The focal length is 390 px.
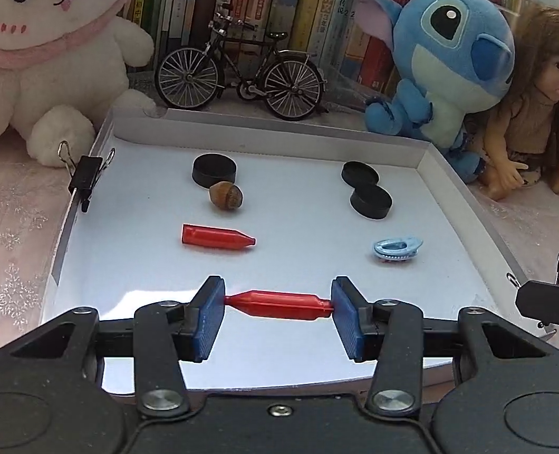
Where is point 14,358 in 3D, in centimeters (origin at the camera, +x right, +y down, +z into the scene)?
(-5.5, 2.9, 6.5)

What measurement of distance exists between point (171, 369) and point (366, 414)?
3.7 cm

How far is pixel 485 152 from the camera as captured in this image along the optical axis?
1.295 feet

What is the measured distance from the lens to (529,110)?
380mm

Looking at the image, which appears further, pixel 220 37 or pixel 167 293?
pixel 220 37

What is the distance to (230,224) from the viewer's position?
0.876 feet

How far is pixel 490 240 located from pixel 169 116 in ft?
0.92

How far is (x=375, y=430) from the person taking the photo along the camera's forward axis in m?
0.06

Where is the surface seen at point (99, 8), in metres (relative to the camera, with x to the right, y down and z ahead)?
(-0.125, -0.147, 0.219)

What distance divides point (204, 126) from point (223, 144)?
0.90 inches

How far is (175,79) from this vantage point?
1.197 feet

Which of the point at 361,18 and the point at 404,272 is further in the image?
the point at 361,18

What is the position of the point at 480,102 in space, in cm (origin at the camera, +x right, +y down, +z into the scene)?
(20.3, -12.2, 34.5)

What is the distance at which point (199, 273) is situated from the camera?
23.2 centimetres

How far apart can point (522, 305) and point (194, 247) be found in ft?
0.64

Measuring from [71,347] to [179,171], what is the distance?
9.12 inches

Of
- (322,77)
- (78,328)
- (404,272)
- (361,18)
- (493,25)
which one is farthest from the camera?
(322,77)

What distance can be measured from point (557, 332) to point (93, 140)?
40.7 cm

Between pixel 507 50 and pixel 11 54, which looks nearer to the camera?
pixel 11 54

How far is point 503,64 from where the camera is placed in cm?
30.8

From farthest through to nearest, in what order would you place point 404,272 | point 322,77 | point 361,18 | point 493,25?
point 322,77 > point 361,18 > point 493,25 > point 404,272

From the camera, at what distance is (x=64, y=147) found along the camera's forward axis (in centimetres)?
24.2

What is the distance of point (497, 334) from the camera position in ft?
0.28
